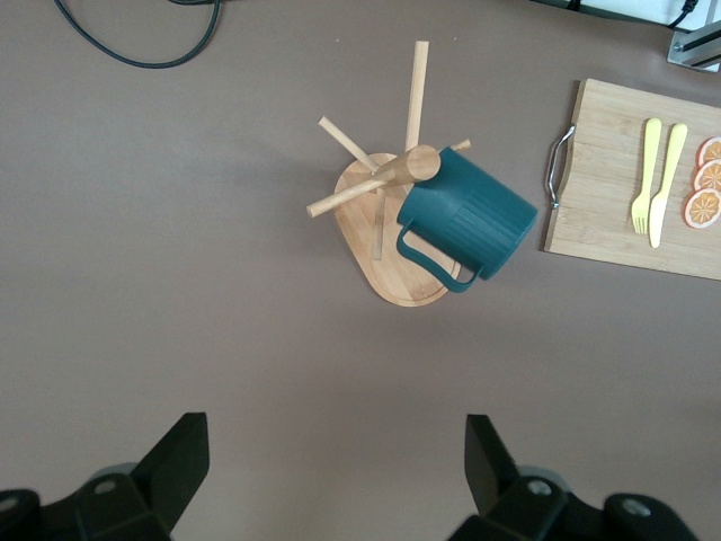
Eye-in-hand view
Question: Teleop here, how wide is the cup so I can set the jaws?
Answer: 3.8 inches

Question: In this picture, how far from the camera is the cup?
Answer: 14.0 inches

